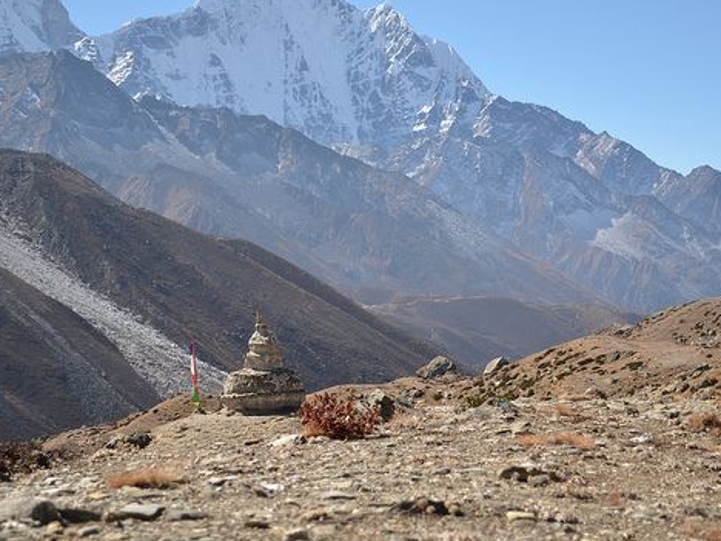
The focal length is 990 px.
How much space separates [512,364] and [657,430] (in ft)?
159

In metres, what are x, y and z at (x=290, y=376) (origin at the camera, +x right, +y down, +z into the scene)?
(-2.84, 4.32, 40.32)

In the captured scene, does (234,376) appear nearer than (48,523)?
No

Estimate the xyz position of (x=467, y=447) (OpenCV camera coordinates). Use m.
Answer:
(2.17, 3.58, 19.94)

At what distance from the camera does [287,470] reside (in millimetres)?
17166

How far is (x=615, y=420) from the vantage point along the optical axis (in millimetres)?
25960

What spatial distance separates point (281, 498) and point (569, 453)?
7.17m

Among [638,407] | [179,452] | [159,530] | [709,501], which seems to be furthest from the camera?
[638,407]

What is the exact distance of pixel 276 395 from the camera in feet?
129

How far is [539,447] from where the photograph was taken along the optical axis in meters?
19.7

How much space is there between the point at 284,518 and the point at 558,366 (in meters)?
54.7

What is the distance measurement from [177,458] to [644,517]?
11.1 metres

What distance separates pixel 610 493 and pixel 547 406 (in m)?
15.5

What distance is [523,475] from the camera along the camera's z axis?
16058 mm

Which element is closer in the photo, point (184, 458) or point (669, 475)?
point (669, 475)

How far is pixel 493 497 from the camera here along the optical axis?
1419 cm

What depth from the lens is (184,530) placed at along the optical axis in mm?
11712

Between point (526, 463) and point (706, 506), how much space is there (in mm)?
3193

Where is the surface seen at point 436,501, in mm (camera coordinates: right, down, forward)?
(1002, 3033, 12968)

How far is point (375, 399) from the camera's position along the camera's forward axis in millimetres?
30037

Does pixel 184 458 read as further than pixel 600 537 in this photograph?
Yes

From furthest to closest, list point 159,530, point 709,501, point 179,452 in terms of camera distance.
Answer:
point 179,452 → point 709,501 → point 159,530

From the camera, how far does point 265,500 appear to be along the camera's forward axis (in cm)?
1405
